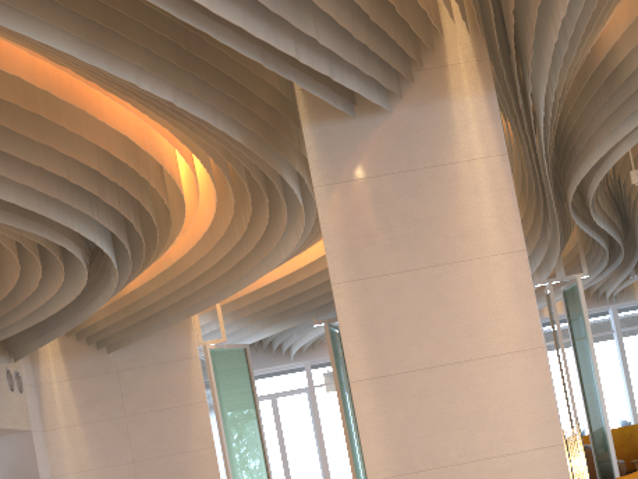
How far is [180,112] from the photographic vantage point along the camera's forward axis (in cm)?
789

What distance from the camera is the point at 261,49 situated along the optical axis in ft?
21.9

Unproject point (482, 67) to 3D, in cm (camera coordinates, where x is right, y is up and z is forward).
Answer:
(105, 109, 797)

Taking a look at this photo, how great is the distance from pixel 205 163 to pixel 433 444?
3.64 meters

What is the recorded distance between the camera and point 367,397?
25.1 feet

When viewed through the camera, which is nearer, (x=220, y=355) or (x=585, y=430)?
(x=220, y=355)

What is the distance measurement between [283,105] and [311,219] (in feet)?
10.1

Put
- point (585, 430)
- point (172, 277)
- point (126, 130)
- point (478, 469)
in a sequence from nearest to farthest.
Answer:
1. point (478, 469)
2. point (126, 130)
3. point (172, 277)
4. point (585, 430)

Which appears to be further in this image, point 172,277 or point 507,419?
point 172,277

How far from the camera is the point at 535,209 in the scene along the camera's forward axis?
1477 centimetres

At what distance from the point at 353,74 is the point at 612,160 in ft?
13.4

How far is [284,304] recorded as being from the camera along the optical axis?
1763 centimetres

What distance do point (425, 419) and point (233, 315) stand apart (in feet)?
36.5

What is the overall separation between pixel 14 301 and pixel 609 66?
7251 millimetres

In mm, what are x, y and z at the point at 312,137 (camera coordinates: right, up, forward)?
(-30, 636, 7940)

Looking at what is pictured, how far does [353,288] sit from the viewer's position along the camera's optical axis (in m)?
7.76

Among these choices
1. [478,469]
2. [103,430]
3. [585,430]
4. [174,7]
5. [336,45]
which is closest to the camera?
[174,7]

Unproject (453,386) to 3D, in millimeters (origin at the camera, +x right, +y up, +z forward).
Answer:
(834, -911, 7628)

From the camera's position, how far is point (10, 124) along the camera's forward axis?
7853mm

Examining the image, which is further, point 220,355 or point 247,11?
point 220,355

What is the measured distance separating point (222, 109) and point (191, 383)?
10.4 metres

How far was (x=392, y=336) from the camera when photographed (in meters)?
7.70

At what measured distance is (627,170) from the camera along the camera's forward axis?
12.8 meters
